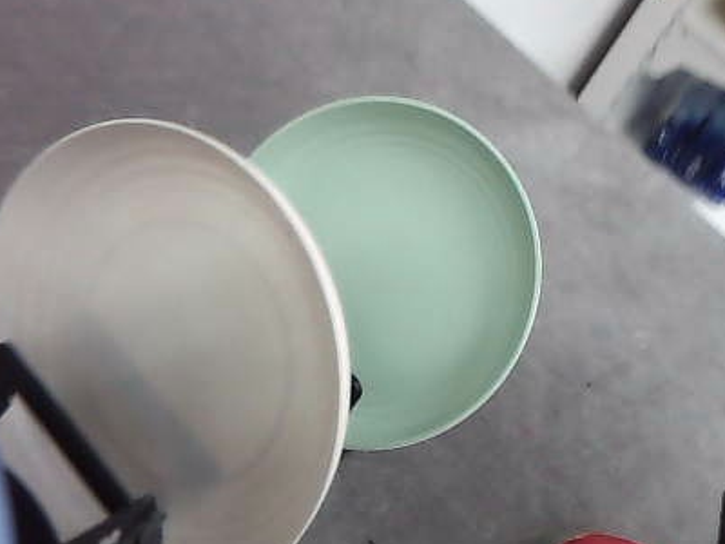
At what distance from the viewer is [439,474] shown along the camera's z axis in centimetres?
52.2

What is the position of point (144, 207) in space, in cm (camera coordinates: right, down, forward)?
(-10.0, -2.9, 39.5)

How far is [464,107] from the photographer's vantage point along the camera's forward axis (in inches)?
34.14

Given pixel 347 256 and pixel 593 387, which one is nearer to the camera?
pixel 347 256

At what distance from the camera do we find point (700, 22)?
1.506m

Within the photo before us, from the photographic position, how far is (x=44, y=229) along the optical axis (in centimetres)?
41.3

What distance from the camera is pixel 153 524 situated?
0.392ft

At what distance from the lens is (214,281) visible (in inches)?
14.99

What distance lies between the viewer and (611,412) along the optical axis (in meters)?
0.626

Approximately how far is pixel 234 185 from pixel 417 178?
166 mm

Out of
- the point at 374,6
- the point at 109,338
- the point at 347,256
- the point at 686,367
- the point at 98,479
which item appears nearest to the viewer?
the point at 98,479

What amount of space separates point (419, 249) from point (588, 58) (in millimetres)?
1185

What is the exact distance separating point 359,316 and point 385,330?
0.062 feet

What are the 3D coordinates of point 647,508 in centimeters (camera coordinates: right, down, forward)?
(20.5, 17.0, 56.8)

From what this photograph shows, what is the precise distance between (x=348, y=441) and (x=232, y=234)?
0.158 meters

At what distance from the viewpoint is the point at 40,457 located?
40.9 cm

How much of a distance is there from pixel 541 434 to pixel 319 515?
0.625 feet

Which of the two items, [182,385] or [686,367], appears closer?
[182,385]

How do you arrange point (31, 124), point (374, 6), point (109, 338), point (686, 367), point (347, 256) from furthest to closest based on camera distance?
point (374, 6)
point (686, 367)
point (31, 124)
point (347, 256)
point (109, 338)

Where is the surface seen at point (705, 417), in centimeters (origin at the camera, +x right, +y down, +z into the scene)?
(28.9, 12.3, 66.6)

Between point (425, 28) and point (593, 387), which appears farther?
point (425, 28)

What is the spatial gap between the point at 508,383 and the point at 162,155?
330mm

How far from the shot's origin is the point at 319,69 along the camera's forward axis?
801mm
